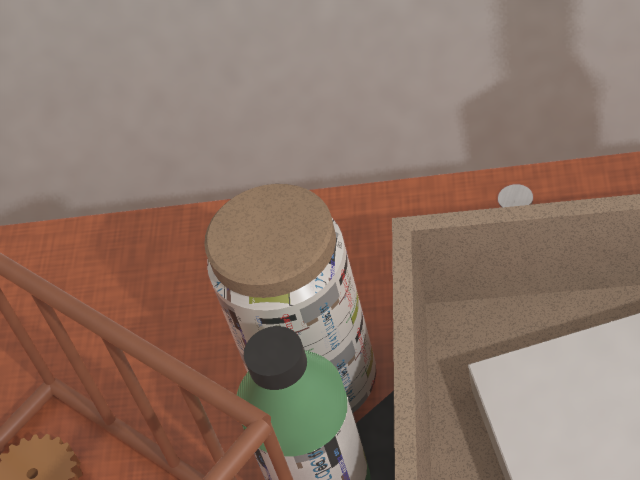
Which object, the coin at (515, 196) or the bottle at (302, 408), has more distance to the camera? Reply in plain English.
It would be the coin.

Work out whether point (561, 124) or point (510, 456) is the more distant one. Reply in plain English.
Looks like point (561, 124).

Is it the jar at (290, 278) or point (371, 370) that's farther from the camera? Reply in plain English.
Point (371, 370) is farther.

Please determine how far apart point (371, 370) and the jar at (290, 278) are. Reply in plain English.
My estimate is 0.128m.

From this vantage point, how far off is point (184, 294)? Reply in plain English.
About 0.872m.

